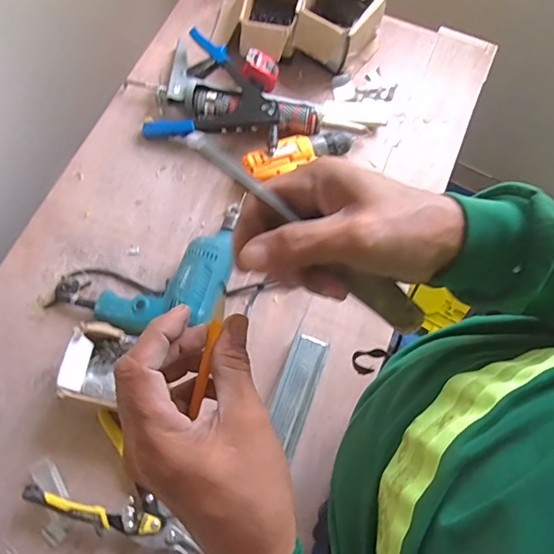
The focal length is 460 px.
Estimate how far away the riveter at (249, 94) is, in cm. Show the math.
Edges: (143, 125), (279, 124)
True size ≈ 23.2 cm
Size in pixels = √((279 − 143)² + (125 − 124)²) = 136 px
Distance from the camera = focal length × true size / size in pixels = 460 × 23.2 / 136 = 78.5 cm
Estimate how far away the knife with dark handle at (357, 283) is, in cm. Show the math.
Edges: (184, 139), (421, 326)
True size ≈ 19.1 cm
Size in pixels = √((421 − 184)² + (326 − 139)²) = 302 px
Distance from the camera = focal length × true size / size in pixels = 460 × 19.1 / 302 = 29.1 cm
